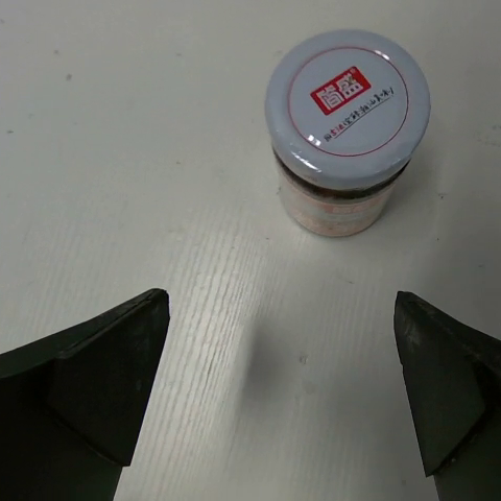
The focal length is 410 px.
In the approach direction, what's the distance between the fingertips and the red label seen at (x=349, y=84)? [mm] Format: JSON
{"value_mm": 62}
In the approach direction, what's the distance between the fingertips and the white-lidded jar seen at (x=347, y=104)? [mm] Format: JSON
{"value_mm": 55}
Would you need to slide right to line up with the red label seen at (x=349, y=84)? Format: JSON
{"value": true}
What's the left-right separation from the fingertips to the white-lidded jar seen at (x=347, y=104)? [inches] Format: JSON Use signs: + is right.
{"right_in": 1.0}
